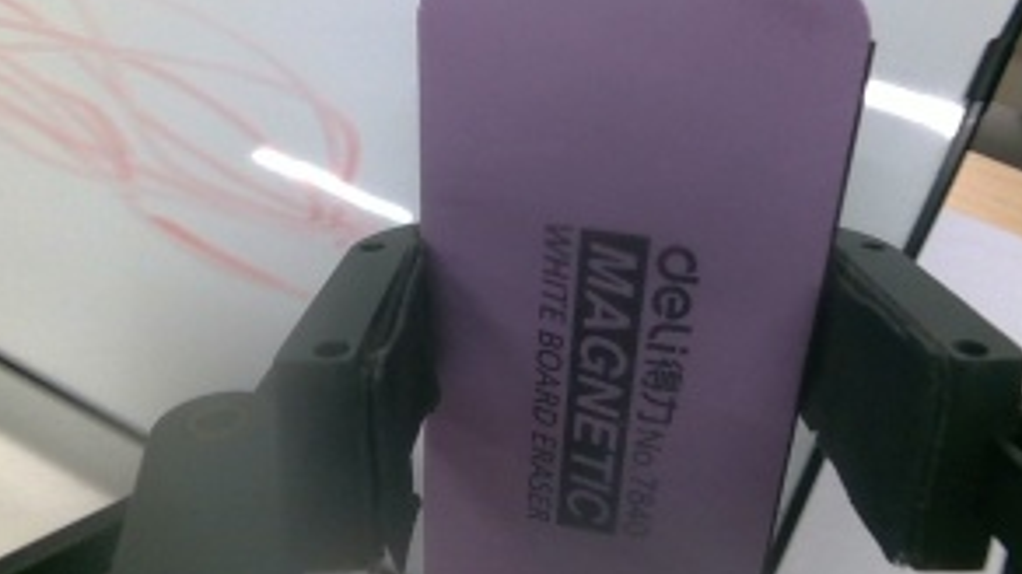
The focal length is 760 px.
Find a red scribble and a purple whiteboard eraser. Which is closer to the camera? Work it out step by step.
Red scribble: at (120, 110), depth ~ 17.6 cm
Purple whiteboard eraser: at (645, 78), depth ~ 7.9 cm
Compare the depths: 7.9 < 17.6
Closer: purple whiteboard eraser
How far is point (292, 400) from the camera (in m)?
0.069
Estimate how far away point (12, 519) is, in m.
0.180
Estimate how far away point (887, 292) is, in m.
0.080
